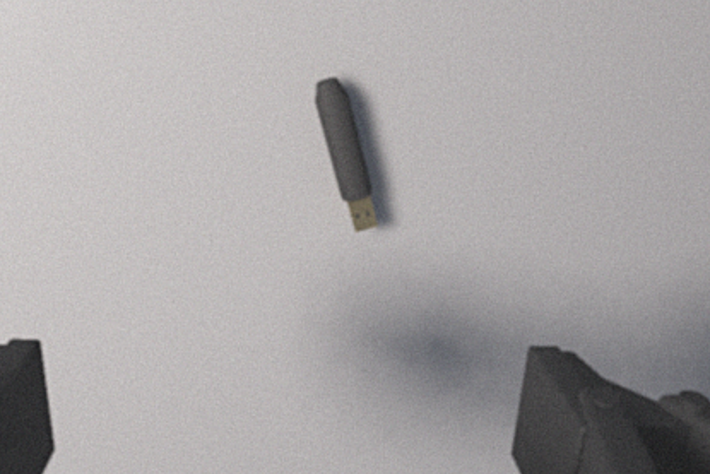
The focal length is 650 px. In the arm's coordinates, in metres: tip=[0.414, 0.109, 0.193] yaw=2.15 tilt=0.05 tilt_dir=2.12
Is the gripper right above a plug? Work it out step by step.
Plug: pixel (346, 151)
Spot straight below the gripper: (275, 218)
Error right in the image ≈ 0.022 m
Error up in the image ≈ 0.028 m
Image right, in the arm's axes = (cos(yaw), sin(yaw)) = (cos(2.15), sin(2.15)) = (-0.547, 0.837)
Image up, in the arm's axes = (-sin(yaw), cos(yaw)) = (-0.837, -0.547)
Move = error right × image right + error up × image up = 0.022 × (-0.547, 0.837) + 0.028 × (-0.837, -0.547) = (-0.035, 0.003) m
Goal = tip + move = (0.414, 0.109) + (-0.035, 0.003) = (0.379, 0.112) m
Distance to move = √((-0.035)² + 0.003²) = 0.035 m
Lined up (within 0.02 m)? 0.035 ≥ 0.02, so no
